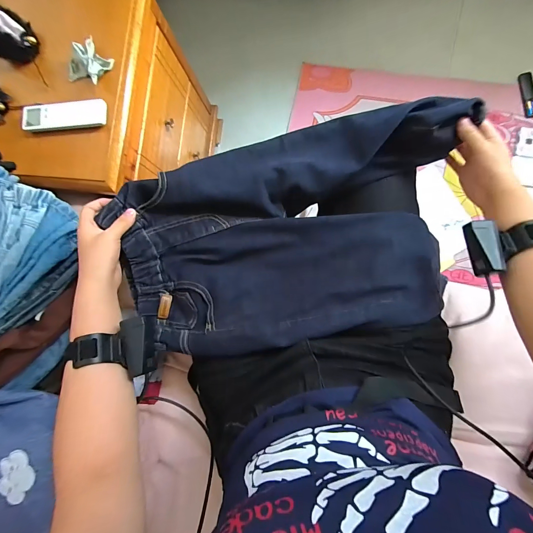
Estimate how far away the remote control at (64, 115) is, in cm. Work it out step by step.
Opposite edges: (21, 121), (107, 112)
True size parallel to the image plane ≈ 16.6 cm
Apparent size = √((107 − 21)² + (121 − 112)²) = 86 px
Focal length ≈ 300 px
Depth = focal length × true size / apparent size = 300 × 16.6 / 86 = 57.9 cm
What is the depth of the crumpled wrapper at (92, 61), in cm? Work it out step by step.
Opposite edges: (92, 37), (92, 82)
True size parallel to the image plane ≈ 8.6 cm
Apparent size = 82 − 37 = 45 px
Depth = focal length × true size / apparent size = 300 × 8.6 / 45 = 57.3 cm
